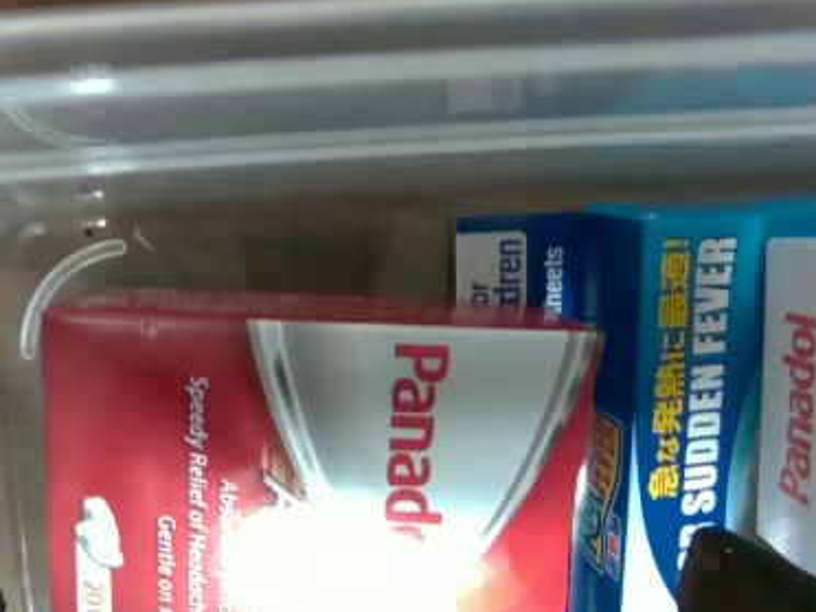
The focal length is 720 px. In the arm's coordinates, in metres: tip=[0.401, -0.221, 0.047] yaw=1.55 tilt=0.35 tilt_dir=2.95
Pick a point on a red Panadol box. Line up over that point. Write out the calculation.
Red Panadol box: at (319, 446)
Where the gripper would land: (308, 519)
Error right in the image ≈ 0.002 m
Error up in the image ≈ 0.012 m
Image right, in the arm's axes = (cos(yaw), sin(yaw)) = (cos(1.55), sin(1.55)) = (0.021, 1.000)
Image up, in the arm's axes = (-sin(yaw), cos(yaw)) = (-1.000, 0.021)
Move = error right × image right + error up × image up = 0.002 × (0.021, 1.000) + 0.012 × (-1.000, 0.021) = (-0.012, 0.002) m
Target = tip + move = (0.401, -0.221) + (-0.012, 0.002) = (0.389, -0.219) m
Distance to move = √((-0.012)² + 0.002²) = 0.012 m
Lined up to begin with (within 0.02 m)? 0.012 < 0.02, so yes
